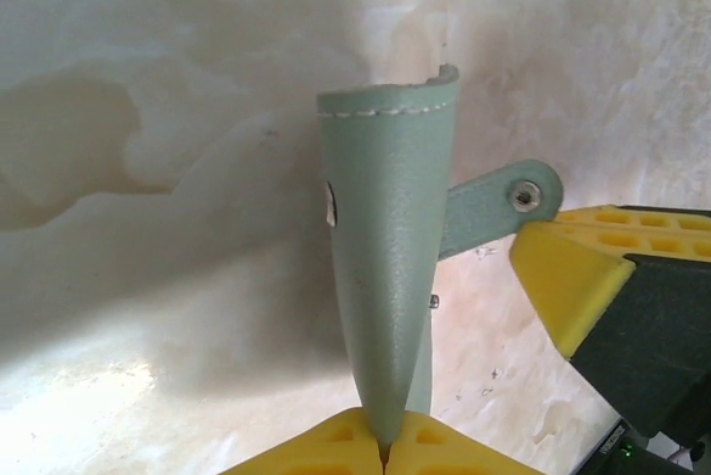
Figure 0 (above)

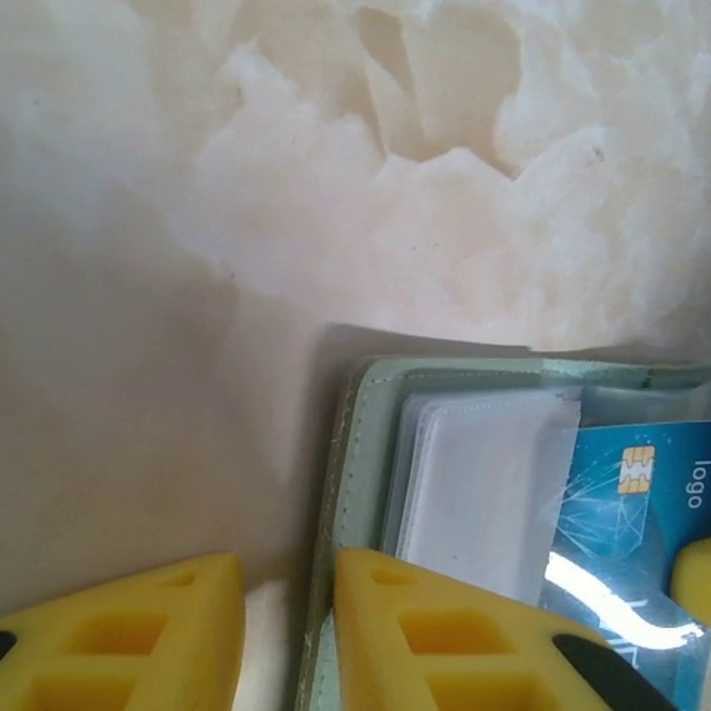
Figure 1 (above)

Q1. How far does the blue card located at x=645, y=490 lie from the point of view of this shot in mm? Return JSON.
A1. {"result_mm": 130}

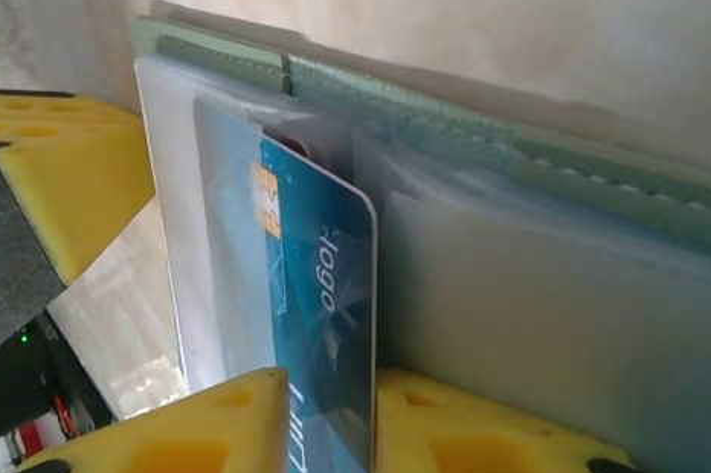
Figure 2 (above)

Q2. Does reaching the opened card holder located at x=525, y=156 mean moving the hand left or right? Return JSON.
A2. {"result": "right"}

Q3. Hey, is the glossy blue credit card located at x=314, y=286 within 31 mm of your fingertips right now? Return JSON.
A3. {"result": true}

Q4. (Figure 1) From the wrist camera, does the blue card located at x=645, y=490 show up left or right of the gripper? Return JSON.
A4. {"result": "right"}

